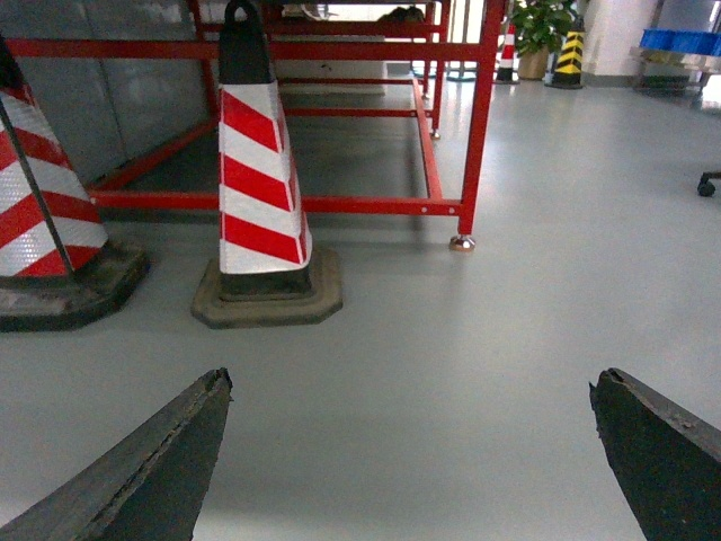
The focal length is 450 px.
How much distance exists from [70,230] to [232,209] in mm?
401

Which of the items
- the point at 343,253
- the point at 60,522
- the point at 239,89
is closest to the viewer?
the point at 60,522

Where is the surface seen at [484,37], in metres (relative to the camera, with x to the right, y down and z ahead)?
(0.278, -0.575, 1.066)

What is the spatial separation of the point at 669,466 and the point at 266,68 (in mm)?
972

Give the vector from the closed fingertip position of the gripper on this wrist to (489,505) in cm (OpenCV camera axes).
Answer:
(17.7, 32.5, 58.8)

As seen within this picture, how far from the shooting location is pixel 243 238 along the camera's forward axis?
1.03 meters

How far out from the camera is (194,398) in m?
0.09

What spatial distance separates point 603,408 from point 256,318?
1.00m

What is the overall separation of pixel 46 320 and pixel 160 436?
1.16 metres

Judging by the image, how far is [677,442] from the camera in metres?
0.08

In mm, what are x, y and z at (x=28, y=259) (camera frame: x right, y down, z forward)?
(-772, -45, 1019)

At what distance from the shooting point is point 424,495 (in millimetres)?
704

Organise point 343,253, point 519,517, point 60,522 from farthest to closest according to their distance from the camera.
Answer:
point 343,253 → point 519,517 → point 60,522

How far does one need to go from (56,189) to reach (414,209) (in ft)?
2.95

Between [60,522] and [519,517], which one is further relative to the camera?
[519,517]

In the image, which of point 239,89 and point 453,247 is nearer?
point 239,89

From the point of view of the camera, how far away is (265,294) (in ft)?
3.58

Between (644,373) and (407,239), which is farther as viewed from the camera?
(407,239)

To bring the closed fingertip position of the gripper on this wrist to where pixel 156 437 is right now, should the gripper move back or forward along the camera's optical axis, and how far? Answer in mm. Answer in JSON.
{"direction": "back", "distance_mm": 26}

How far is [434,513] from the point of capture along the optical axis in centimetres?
68.0

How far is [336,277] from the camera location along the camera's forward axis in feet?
3.90

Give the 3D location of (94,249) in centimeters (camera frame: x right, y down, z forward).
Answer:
(-68.7, -7.5, 112.5)

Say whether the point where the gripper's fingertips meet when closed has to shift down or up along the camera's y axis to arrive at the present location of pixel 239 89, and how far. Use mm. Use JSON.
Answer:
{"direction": "up", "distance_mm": 407}

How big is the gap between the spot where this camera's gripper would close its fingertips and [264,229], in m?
0.97

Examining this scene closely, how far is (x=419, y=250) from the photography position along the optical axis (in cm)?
138.1

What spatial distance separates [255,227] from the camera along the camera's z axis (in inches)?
40.23

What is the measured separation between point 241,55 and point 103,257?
658 millimetres
